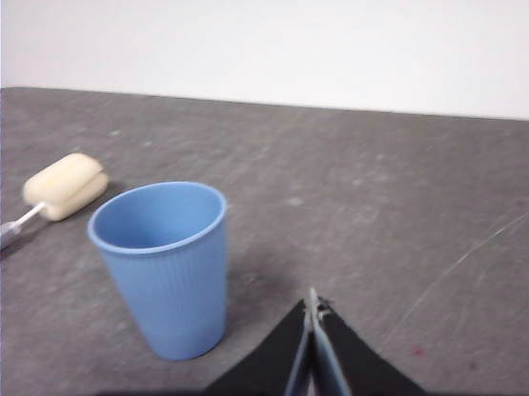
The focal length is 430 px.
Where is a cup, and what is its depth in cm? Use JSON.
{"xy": [167, 266], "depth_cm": 25.3}
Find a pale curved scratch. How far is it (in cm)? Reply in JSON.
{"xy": [467, 254], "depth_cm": 40.4}
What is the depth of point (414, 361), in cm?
30.4
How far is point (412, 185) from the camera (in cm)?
51.8
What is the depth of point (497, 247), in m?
0.41
